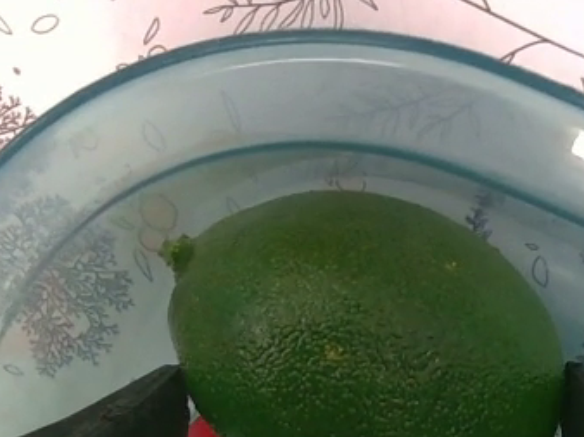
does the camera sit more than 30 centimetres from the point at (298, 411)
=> no
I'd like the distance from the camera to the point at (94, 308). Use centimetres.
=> It's about 19.4 centimetres away.
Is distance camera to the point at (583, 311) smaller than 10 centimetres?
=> no
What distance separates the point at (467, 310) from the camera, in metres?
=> Somewhere near 0.123 metres.
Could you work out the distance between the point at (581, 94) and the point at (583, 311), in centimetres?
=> Roughly 5.4 centimetres in a straight line.
